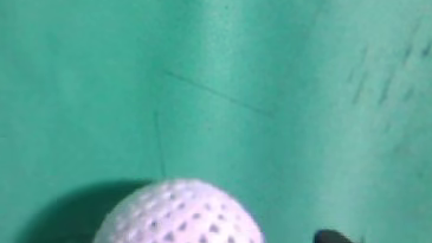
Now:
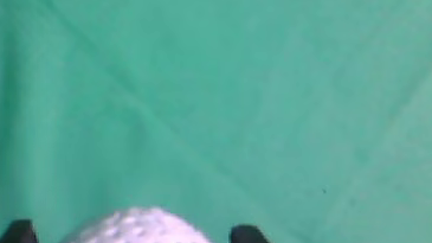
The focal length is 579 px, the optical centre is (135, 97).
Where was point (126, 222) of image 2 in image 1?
moved
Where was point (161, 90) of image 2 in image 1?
out of view
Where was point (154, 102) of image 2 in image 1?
out of view
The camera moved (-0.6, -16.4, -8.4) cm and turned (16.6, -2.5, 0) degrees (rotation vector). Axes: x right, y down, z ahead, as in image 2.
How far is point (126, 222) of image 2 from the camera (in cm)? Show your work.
Match in image 1: it moved, so can't triangulate
Depth ≈ 10.7 cm
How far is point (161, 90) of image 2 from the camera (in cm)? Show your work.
Match in image 1: out of view, so can't triangulate
Depth ≈ 27.8 cm
